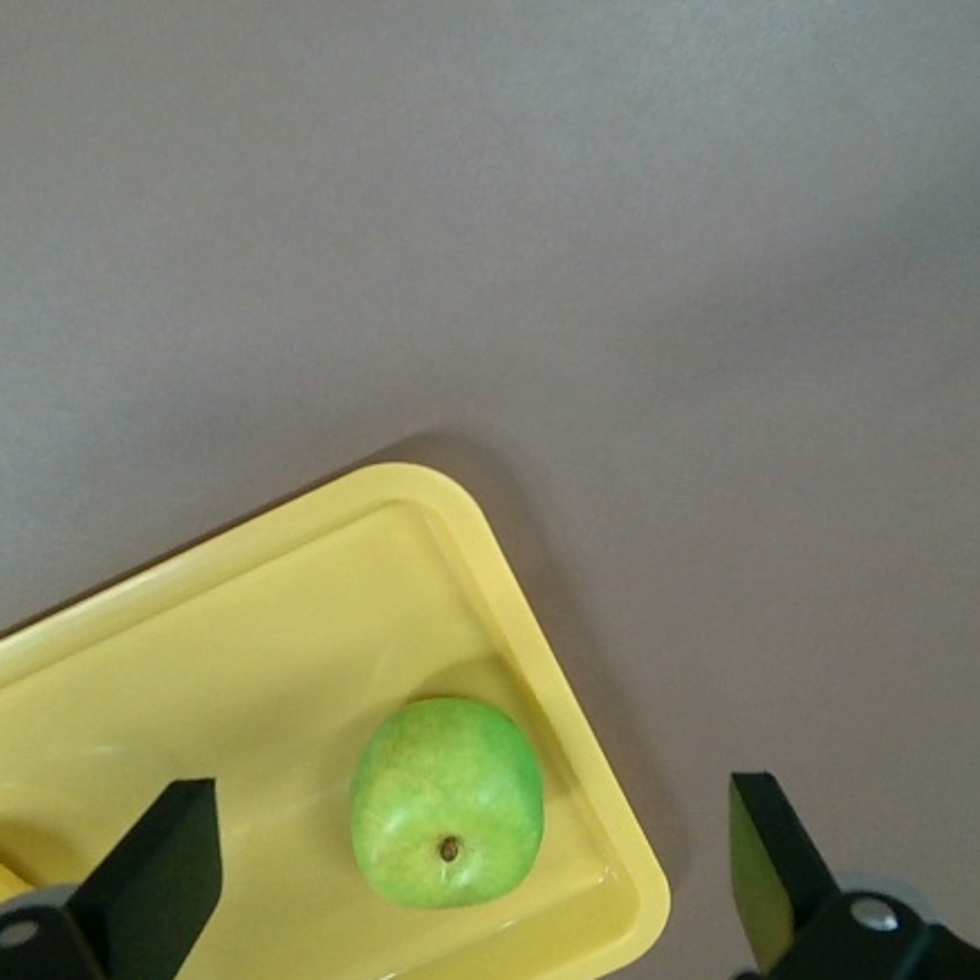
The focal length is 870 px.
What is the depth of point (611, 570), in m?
0.380
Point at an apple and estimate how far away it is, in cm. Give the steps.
Location: (449, 810)
Endpoints: (447, 698), (447, 907)
Size in pixels = 907 - 698 = 209 px
Real size: about 7.9 cm
Distance = focal length * real size / size in pixels = 870 * 7.9 / 209 = 32.9 cm
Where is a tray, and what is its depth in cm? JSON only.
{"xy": [245, 662], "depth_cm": 37.1}
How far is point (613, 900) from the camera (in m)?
0.406
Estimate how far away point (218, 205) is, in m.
0.327
